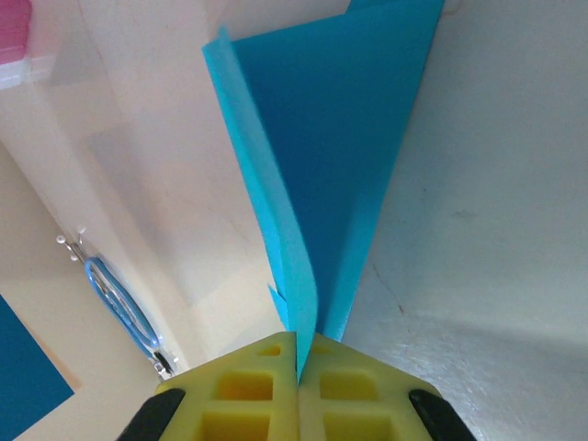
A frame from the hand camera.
### the surface at (x=118, y=406) vs the wedge near (x=340, y=156), which is further away
the surface at (x=118, y=406)

### How far off is the surface at (x=481, y=326) from whoever took this picture?
10.2cm

### How far away does the surface at (x=432, y=130) sit from the point where this was shot?
8.4cm

### What's the distance from my viewpoint to the surface at (x=185, y=58)?
13.6cm

### Estimate how far from the lens the surface at (x=457, y=67) is.
7.4cm

### Depth of the surface at (x=225, y=242) from the viewer?
19.2cm

### Tell me how far into the scene the surface at (x=582, y=283) sits, measured from the camera.
7.8cm

